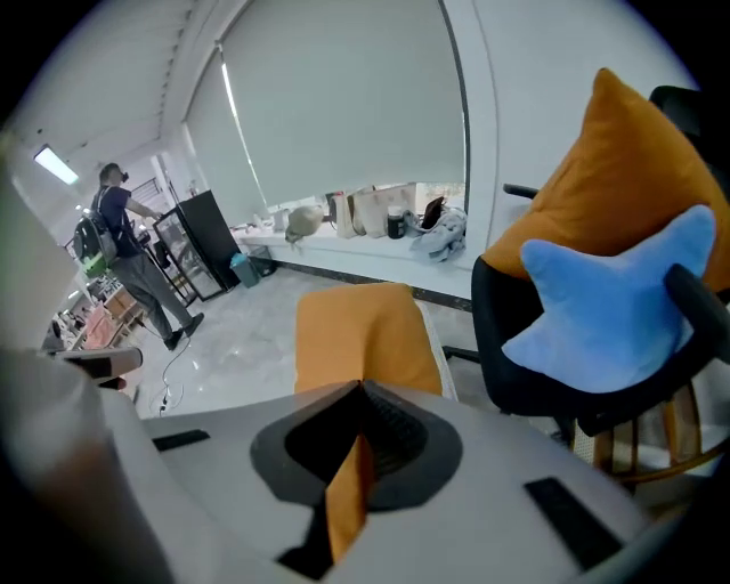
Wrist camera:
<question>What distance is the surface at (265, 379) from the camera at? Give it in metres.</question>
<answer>Roughly 0.786 metres.</answer>
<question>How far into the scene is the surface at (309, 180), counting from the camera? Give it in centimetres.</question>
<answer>The depth is 108.1 centimetres.</answer>
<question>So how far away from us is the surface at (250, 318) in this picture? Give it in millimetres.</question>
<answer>1192 millimetres or so.</answer>
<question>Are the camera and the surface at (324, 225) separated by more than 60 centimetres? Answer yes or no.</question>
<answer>yes</answer>
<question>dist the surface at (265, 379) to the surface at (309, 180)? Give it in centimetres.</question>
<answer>~130.1 centimetres</answer>
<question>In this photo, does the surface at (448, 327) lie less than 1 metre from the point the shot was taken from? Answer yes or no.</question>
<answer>yes</answer>
